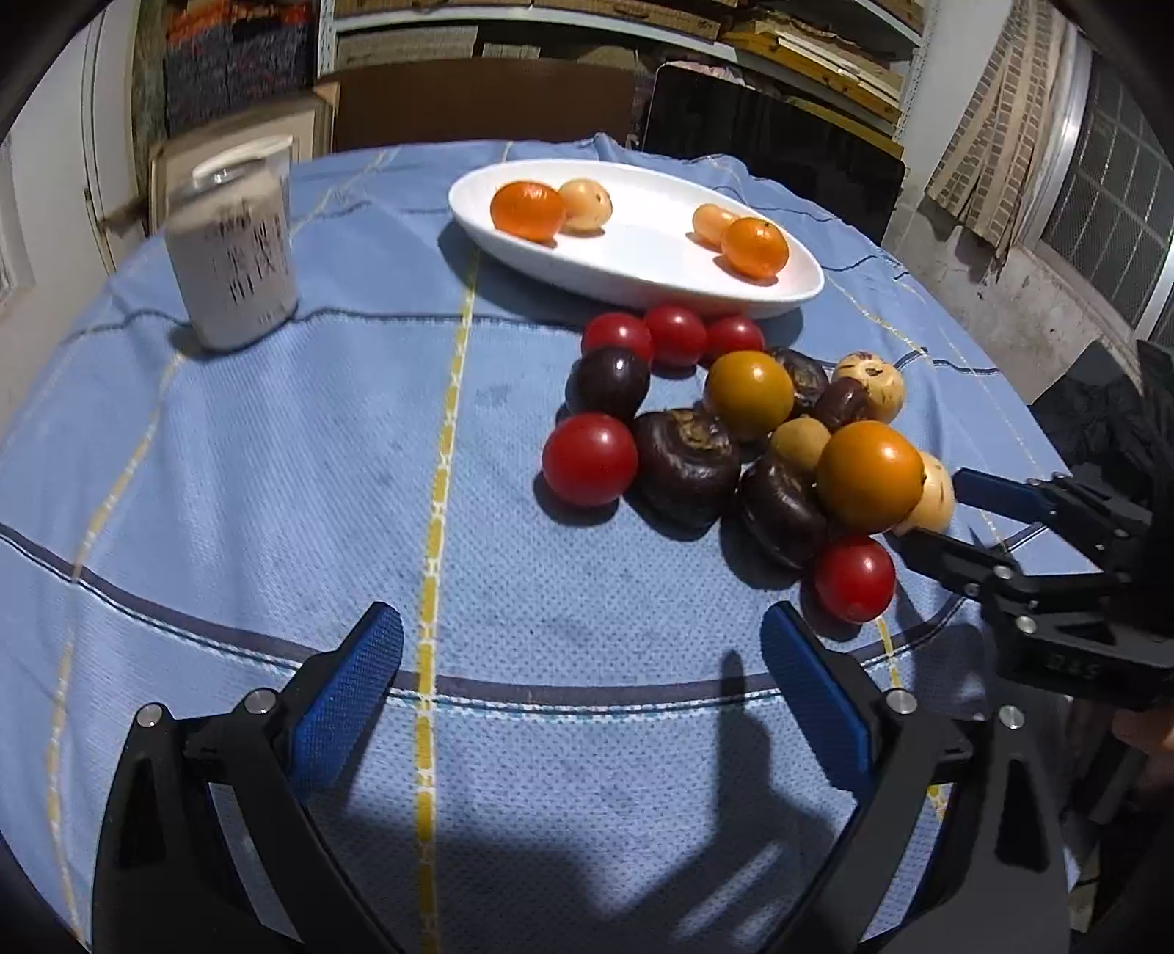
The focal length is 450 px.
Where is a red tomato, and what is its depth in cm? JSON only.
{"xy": [588, 455], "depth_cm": 13.2}
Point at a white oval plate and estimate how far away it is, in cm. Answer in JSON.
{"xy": [646, 260], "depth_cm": 26.4}
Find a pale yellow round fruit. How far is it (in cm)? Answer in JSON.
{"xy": [882, 382], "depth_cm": 18.0}
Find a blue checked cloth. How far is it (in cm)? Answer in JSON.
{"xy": [202, 521], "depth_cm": 11.8}
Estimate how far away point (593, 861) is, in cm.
8.4
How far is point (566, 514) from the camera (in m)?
0.15
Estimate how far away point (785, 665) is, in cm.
9.3
